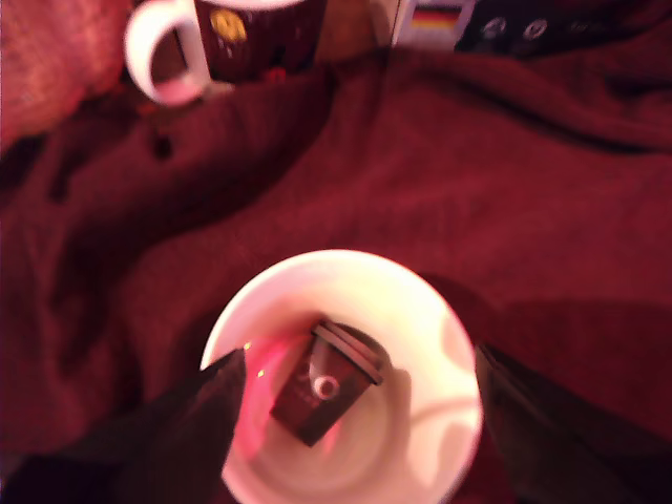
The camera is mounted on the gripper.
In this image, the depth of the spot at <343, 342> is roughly 194 millimetres.
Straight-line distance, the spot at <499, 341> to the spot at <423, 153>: 111 millimetres.
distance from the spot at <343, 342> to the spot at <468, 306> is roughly 78 millimetres
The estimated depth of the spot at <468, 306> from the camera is 238 millimetres.
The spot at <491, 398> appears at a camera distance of 114 millimetres.
